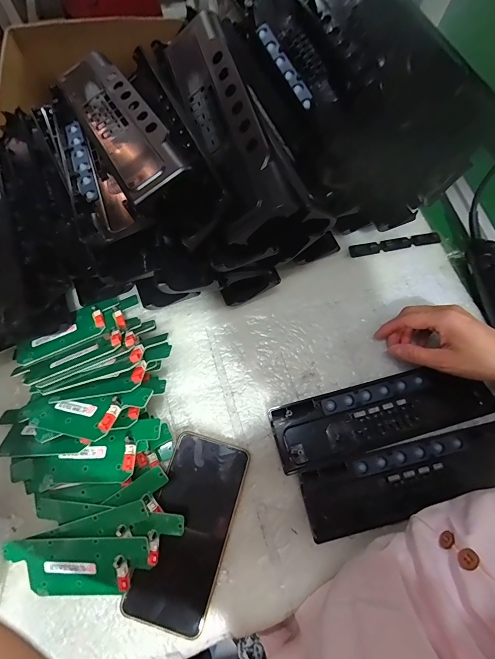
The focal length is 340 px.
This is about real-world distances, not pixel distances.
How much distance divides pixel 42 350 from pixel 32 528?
0.173 metres

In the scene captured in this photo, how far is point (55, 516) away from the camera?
317mm

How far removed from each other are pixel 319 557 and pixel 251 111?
1.390 ft

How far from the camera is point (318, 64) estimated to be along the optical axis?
354 millimetres

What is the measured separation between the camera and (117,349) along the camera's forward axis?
0.329 meters

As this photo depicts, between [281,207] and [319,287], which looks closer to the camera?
[281,207]

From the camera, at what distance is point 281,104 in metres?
0.356

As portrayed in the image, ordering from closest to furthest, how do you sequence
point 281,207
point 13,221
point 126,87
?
point 281,207, point 126,87, point 13,221

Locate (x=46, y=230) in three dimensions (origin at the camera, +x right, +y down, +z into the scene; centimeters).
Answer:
(-22.4, -11.0, 37.5)

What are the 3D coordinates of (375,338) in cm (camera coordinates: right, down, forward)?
(15.4, 1.1, 40.5)

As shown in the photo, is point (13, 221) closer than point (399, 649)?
No

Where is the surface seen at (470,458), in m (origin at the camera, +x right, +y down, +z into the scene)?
(0.238, 0.138, 0.359)

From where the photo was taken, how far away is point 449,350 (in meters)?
0.338

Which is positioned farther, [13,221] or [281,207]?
[13,221]

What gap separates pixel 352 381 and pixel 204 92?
0.341m

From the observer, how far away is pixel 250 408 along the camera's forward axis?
37.4 cm

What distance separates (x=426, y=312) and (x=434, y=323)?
0.017 m

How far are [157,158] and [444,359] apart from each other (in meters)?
0.337

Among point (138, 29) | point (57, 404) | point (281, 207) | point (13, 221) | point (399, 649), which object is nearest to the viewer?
point (399, 649)

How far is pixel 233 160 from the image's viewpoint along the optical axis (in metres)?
0.303

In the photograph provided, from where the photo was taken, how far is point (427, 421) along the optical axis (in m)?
0.375

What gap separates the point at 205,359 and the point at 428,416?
0.849 ft

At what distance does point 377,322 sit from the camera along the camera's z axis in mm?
410
